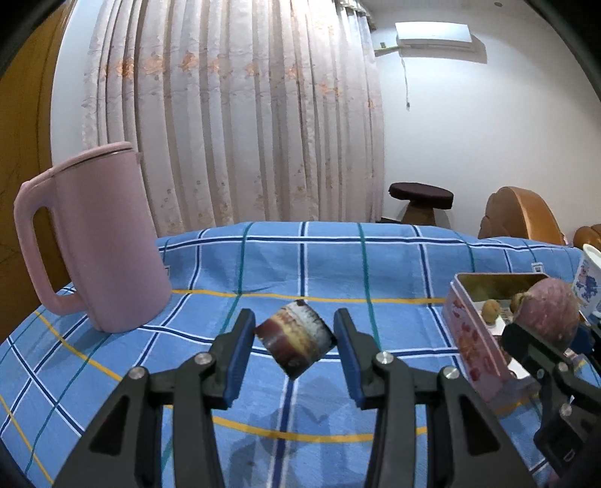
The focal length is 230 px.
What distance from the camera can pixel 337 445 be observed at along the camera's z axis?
0.379 ft

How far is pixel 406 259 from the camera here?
26.0cm

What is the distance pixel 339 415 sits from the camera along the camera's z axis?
0.138m

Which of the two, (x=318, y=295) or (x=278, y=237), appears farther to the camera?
(x=278, y=237)

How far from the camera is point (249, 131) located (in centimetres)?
98.1

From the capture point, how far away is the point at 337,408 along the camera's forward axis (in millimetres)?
143

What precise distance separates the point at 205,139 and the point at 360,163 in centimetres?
141.2

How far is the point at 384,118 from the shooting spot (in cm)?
198.1

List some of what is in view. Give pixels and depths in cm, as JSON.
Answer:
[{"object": "tall pink kettle", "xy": [95, 246], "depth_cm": 17.5}, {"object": "blue checked tablecloth", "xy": [338, 270], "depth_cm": 27.3}]

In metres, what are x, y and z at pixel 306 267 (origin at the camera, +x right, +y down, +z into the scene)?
(0.016, 0.013, 0.282)

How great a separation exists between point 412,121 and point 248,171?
190.1 centimetres

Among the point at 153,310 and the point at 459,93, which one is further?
the point at 459,93

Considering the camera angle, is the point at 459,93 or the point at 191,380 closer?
the point at 191,380

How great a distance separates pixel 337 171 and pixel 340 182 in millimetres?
121

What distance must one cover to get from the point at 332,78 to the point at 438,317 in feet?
5.668

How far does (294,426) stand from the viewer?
0.132 metres

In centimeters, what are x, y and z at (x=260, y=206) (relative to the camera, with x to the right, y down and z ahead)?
(-17.2, -25.7, 115.3)

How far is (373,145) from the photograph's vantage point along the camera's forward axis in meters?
1.951
